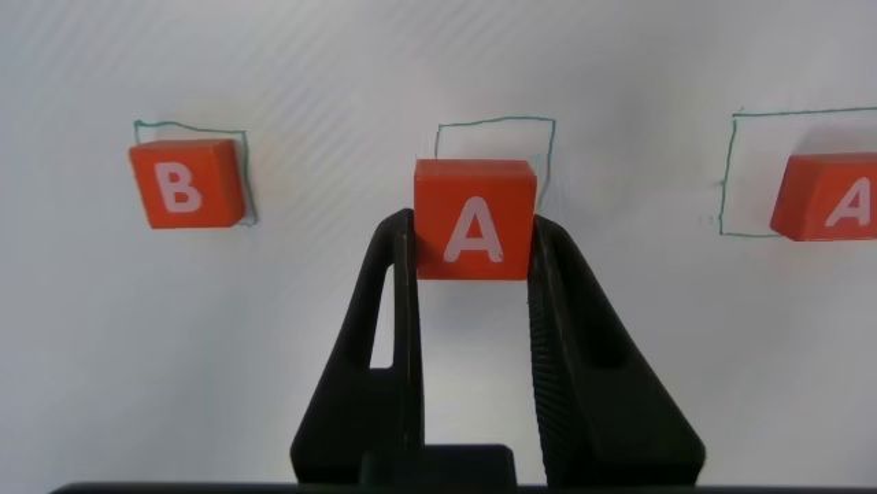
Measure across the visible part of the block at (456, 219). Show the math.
Actual span: about 3.0 cm
Opposite edges: (414, 219), (532, 219)
Apparent span = 532 - 414 = 118 px
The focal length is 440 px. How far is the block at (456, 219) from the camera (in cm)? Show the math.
Depth = focal length * actual span / apparent span = 440 * 3.0 / 118 = 11.2 cm
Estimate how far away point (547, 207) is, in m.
0.17
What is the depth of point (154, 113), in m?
0.16
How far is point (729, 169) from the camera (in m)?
0.16
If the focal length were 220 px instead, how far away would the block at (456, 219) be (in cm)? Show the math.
Depth = focal length * actual span / apparent span = 220 * 3.0 / 118 = 5.6 cm
